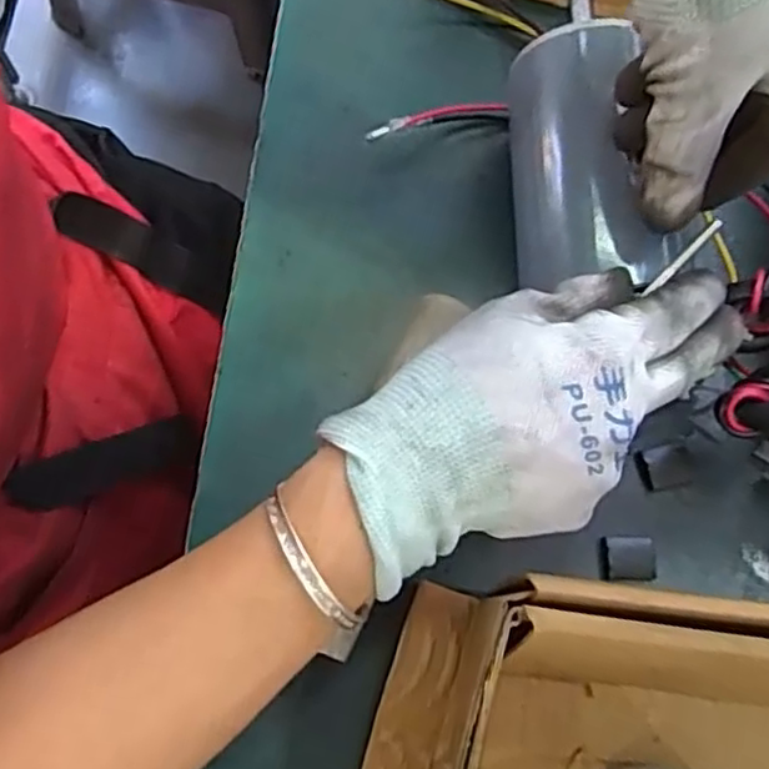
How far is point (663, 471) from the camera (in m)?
0.376
